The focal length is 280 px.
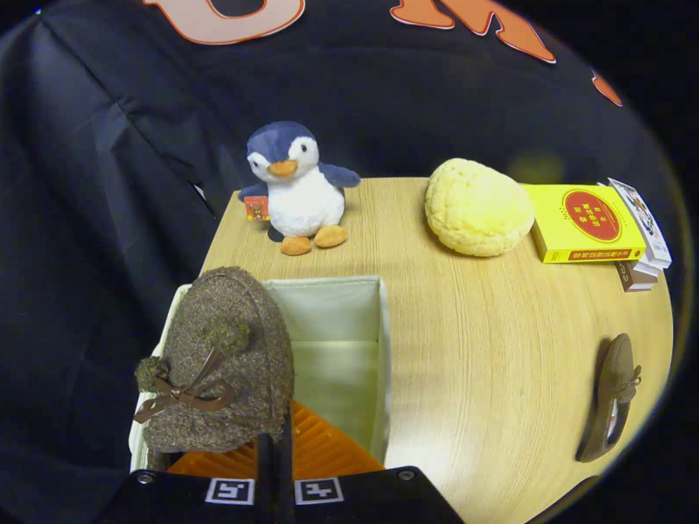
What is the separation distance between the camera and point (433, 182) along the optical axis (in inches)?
16.97

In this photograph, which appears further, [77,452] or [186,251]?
[186,251]

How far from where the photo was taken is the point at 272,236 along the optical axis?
0.491m

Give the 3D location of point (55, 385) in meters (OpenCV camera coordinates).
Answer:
(-0.651, 0.319, 0.323)

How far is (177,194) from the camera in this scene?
27.51 inches

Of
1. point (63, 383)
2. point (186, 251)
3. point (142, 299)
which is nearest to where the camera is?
point (63, 383)

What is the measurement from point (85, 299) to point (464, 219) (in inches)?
32.70

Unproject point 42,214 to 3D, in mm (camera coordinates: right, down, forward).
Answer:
(-672, -158, 354)

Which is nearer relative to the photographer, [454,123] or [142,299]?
[454,123]

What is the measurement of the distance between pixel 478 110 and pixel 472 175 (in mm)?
250

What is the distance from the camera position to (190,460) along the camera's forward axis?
0.064 metres

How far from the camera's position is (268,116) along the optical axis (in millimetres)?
580

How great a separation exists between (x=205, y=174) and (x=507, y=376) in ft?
2.923

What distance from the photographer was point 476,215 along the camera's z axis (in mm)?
359

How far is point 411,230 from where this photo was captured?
18.89 inches

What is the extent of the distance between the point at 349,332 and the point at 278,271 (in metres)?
0.199

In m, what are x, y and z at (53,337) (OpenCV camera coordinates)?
(-0.657, 0.185, 0.361)

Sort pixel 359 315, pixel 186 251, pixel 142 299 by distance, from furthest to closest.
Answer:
pixel 186 251
pixel 142 299
pixel 359 315

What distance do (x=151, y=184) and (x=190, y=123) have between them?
8.89 inches

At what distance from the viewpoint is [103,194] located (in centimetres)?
51.8

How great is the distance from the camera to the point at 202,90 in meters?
0.508

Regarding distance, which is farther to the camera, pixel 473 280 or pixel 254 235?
pixel 254 235

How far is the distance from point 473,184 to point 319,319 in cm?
30.0
